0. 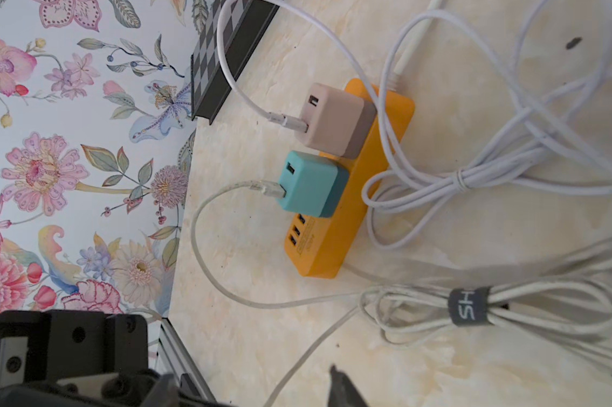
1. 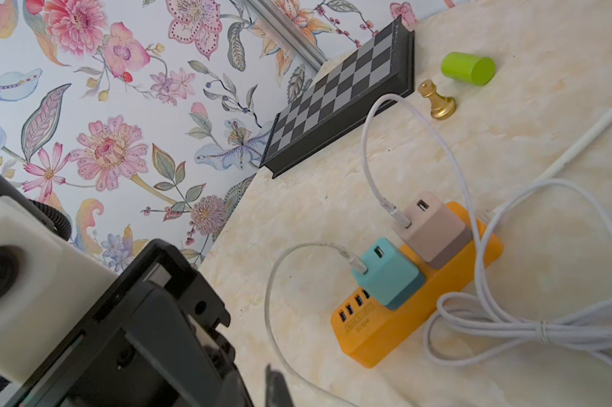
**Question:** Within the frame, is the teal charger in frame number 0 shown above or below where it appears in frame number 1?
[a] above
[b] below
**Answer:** a

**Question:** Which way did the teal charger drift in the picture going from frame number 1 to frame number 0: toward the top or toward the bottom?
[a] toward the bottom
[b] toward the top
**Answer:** b

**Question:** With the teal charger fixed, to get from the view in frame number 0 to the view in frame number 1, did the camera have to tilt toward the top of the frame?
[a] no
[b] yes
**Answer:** b

